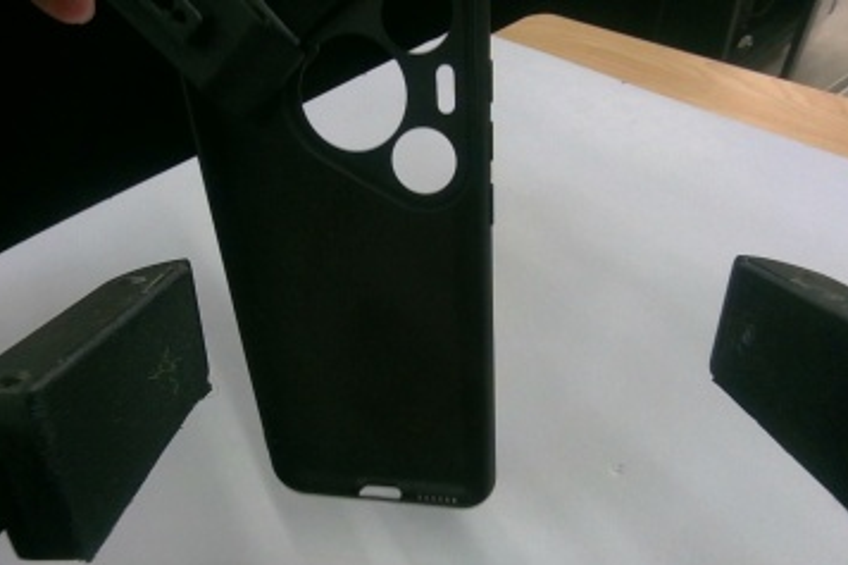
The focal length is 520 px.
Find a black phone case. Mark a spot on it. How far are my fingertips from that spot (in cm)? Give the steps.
Where the fingertips would meet: at (461, 316), depth ~ 11.2 cm
Black phone case: at (356, 256), depth ~ 14.4 cm
Forward = object depth - fingertip depth = 14.4 - 11.2 = 3.2 cm
Right of the fingertips ~ -2.7 cm
Down from the fingertips ~ -1.5 cm
Total distance = sqrt(forward**2 + right**2 + down**2) = sqrt(3.2**2 + (-2.7)**2 + (-1.5)**2) = 4.4 cm
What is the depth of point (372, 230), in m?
0.140
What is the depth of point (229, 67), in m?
0.119
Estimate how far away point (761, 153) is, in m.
0.327
